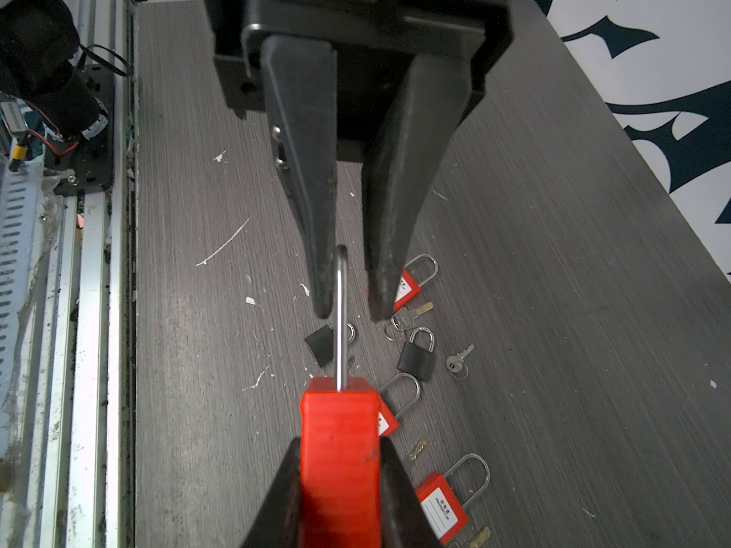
(1) Pixel x=643, y=218 is how far from the camera?
Solution: 0.455 m
(2) I need to know: is pixel x=276, y=485 over 0.1 m from the camera? Write 1 for yes and 0 for no.
Solution: 0
(3) Between pixel x=66, y=429 and pixel x=529, y=242, which is at greater depth?
Solution: pixel x=529, y=242
(4) Which lies at the greater depth: pixel x=23, y=345 or pixel x=76, y=93?
Solution: pixel x=76, y=93
(5) What's the depth to pixel x=595, y=284?
Solution: 0.402 m
(6) Say how far pixel x=76, y=93 is from pixel x=276, y=485.
Solution: 0.456 m
